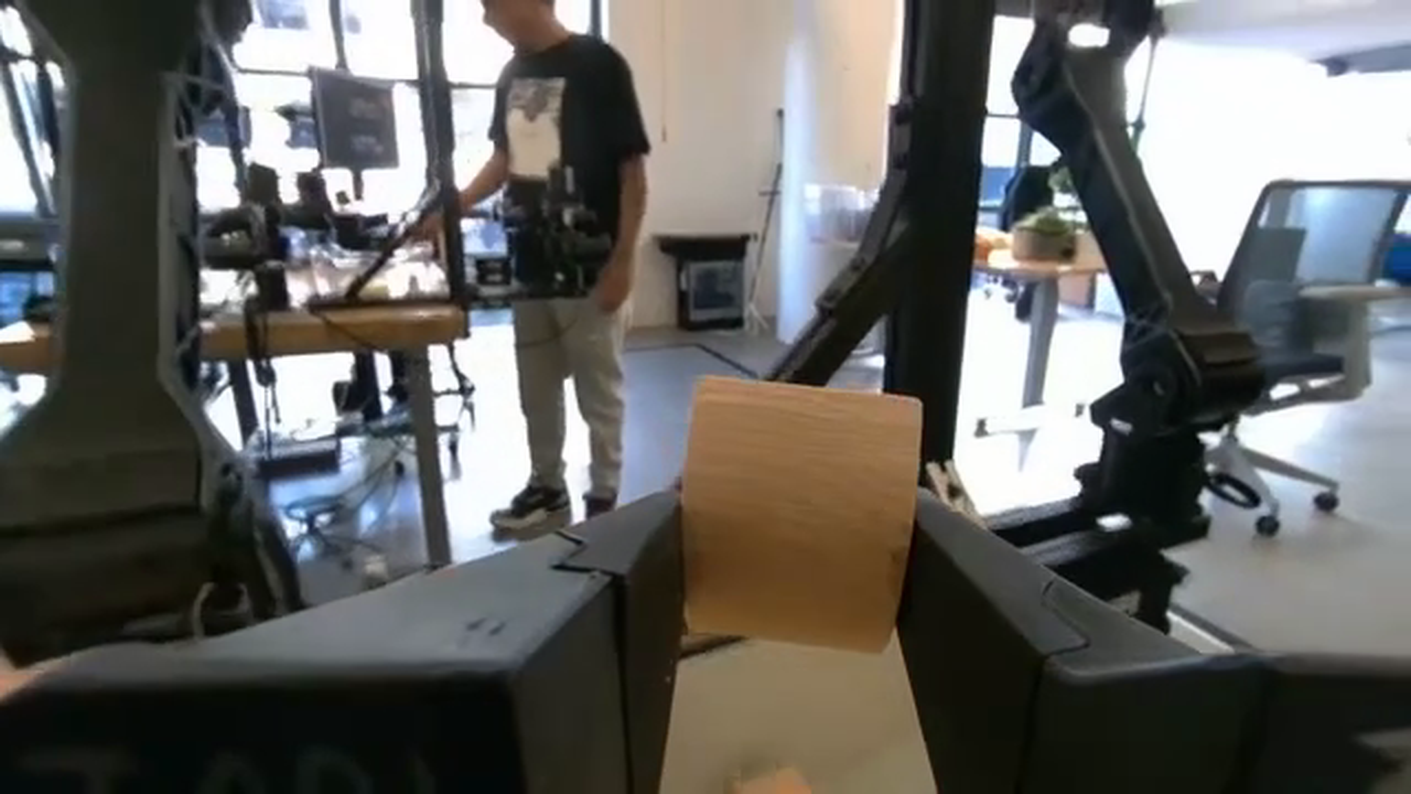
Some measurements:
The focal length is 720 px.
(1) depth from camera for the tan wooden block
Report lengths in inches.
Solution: About 3.8 inches.
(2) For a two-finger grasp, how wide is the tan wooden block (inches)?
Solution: About 1.2 inches.
